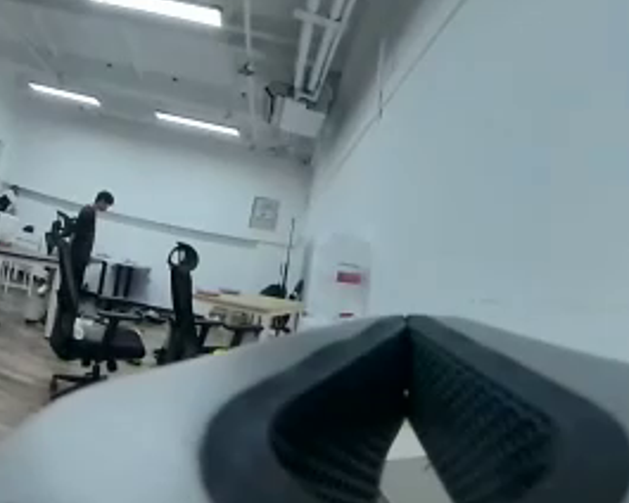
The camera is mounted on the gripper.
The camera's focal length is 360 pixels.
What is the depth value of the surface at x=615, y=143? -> Depth: 0.45 m.
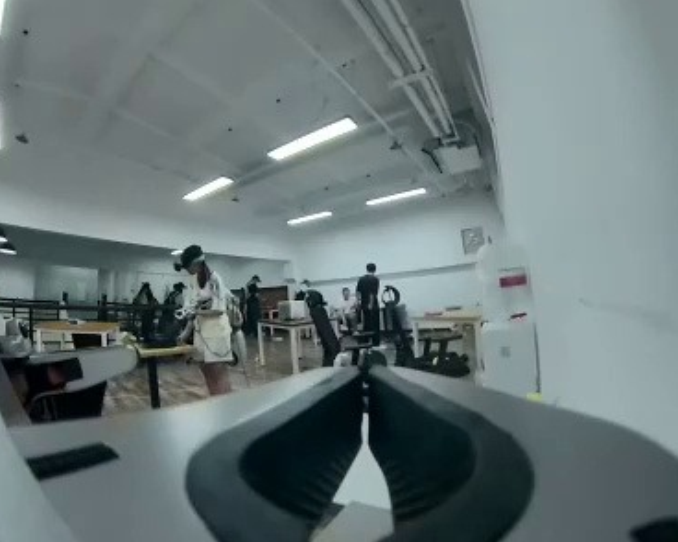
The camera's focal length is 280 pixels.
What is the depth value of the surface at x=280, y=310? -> Depth: 4.12 m.
